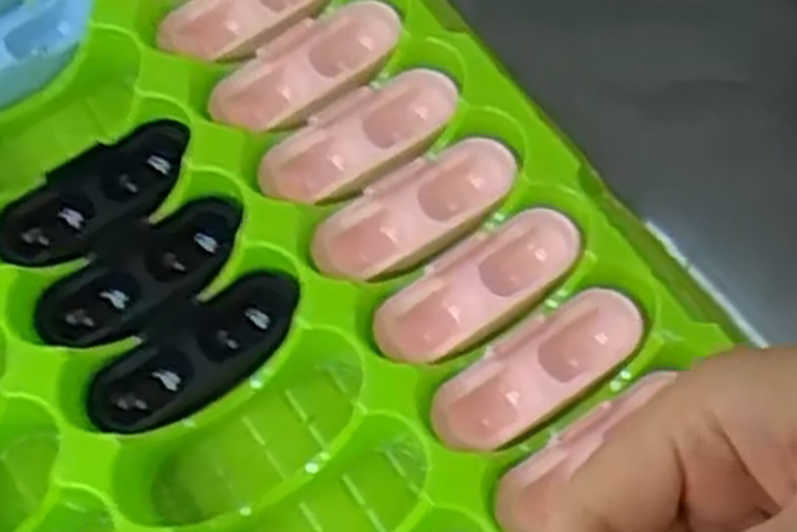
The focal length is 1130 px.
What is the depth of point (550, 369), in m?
0.303
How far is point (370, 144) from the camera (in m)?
0.331
